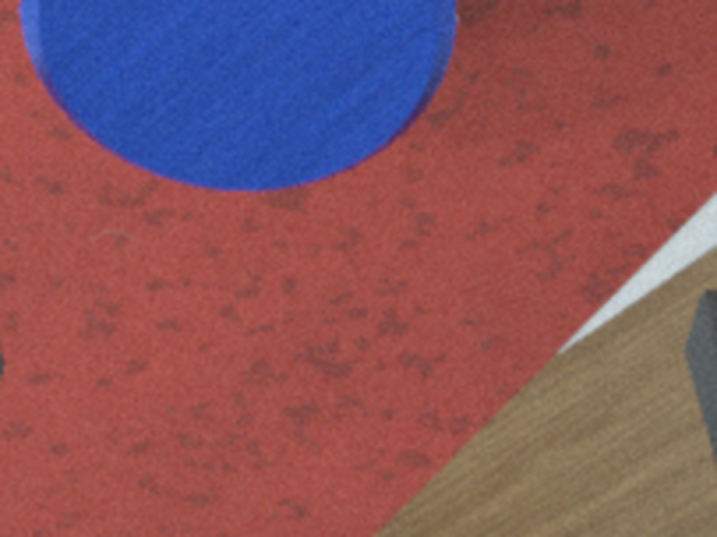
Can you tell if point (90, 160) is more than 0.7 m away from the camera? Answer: no
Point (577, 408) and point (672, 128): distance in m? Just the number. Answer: 1.28
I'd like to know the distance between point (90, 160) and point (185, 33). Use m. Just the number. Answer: 0.08
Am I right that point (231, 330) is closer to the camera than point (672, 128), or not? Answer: no
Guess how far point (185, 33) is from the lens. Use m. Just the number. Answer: 0.22
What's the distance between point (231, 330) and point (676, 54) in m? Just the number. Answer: 0.15
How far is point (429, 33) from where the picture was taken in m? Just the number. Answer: 0.23
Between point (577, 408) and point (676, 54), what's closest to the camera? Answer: point (676, 54)
